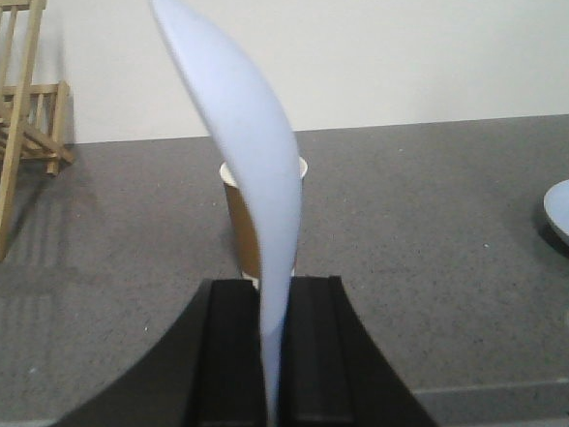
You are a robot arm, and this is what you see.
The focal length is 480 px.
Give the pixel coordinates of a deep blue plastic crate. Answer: No deep blue plastic crate in this image
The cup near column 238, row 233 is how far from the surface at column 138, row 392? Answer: Around 42.2cm
